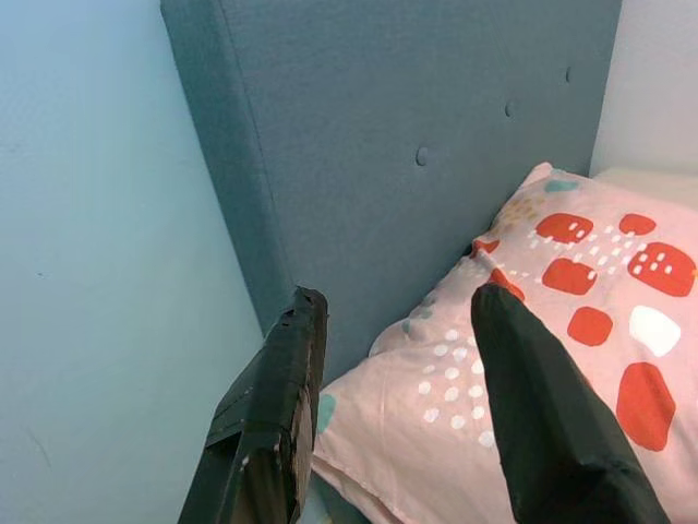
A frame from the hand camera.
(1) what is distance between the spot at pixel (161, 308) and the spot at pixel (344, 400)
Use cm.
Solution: Somewhere around 20.9 cm.
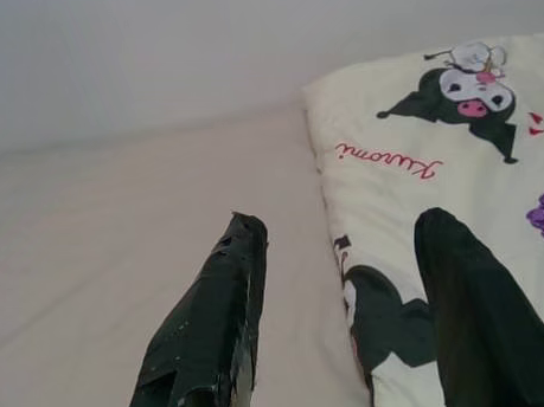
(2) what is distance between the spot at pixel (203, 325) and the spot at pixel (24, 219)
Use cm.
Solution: Somewhere around 88.9 cm.
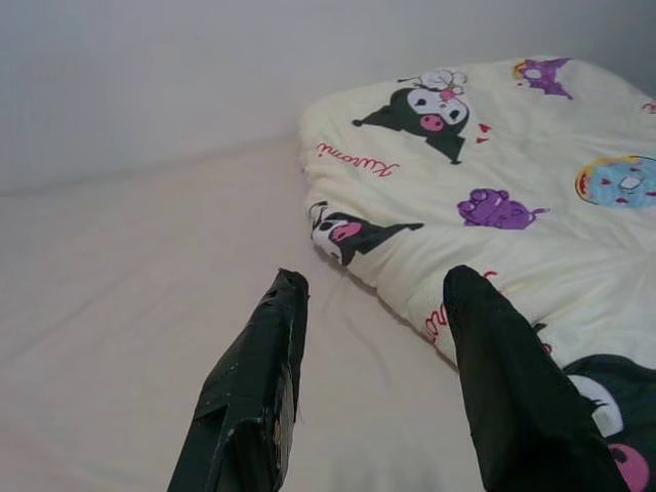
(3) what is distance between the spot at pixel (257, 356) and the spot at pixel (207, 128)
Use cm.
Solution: Somewhere around 93.2 cm.
